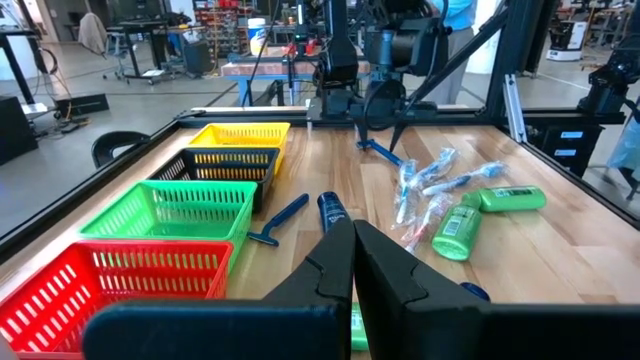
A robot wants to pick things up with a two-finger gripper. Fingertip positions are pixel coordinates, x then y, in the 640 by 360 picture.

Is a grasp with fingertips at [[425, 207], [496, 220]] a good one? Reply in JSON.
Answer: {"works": false, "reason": "slips"}

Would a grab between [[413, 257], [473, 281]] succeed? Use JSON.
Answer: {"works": false, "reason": "misses"}

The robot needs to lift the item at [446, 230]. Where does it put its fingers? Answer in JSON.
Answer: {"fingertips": [[431, 228], [486, 244]]}

